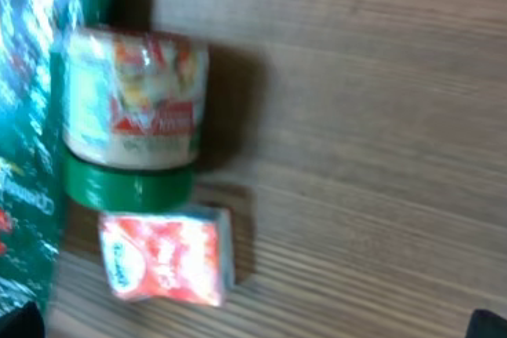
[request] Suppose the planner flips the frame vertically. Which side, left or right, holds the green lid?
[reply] left
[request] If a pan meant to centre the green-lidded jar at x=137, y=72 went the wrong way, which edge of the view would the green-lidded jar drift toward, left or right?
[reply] left
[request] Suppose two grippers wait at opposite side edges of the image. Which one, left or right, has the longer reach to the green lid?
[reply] right
